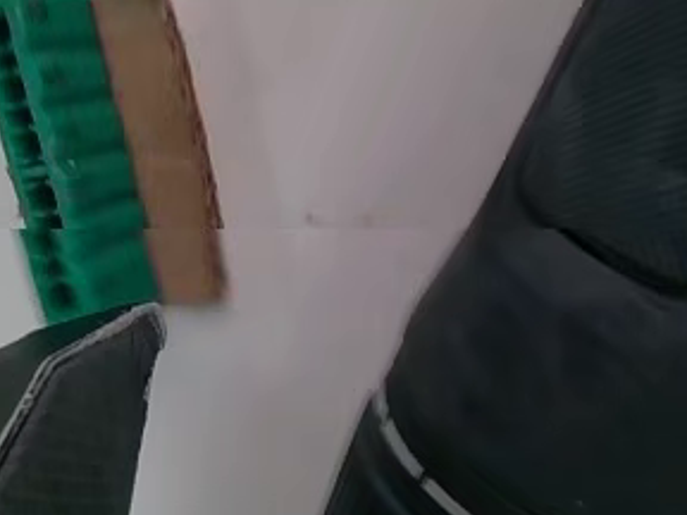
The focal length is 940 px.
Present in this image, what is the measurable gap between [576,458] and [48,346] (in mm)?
48

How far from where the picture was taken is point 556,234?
3.29 inches

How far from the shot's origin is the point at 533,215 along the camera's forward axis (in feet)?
0.277

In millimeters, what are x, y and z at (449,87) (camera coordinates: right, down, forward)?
(13, -21, 114)

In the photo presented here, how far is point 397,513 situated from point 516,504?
13 mm

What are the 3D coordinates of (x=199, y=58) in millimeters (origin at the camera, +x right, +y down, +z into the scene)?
(-19, -26, 126)

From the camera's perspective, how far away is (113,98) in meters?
0.129

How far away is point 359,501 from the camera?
0.098 meters

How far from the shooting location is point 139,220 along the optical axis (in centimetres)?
13.2

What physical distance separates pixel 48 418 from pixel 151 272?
0.059 m

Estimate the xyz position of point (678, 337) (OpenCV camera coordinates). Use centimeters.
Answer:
(2.9, 0.7, 7.9)

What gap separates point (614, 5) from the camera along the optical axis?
8.1cm

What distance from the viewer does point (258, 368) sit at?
0.133m

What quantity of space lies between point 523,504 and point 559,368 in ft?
0.047

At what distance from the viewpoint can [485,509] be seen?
0.091 m

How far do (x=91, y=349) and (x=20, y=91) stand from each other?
54mm

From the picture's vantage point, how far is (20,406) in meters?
0.074
